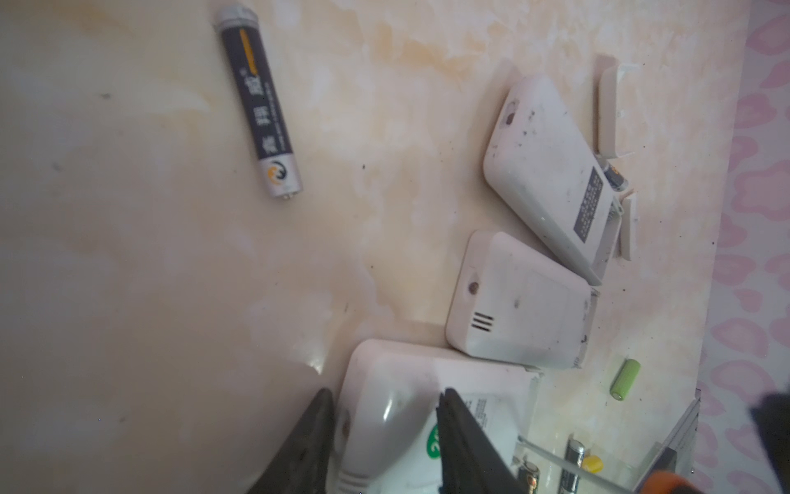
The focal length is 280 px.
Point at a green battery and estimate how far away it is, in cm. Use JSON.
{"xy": [626, 376], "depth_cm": 25.6}
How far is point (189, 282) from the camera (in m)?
0.073
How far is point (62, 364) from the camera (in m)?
0.062
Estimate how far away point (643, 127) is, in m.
0.237
